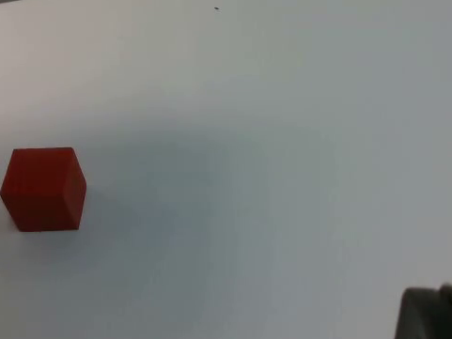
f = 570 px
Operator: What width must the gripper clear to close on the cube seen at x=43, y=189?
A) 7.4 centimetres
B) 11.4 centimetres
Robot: A
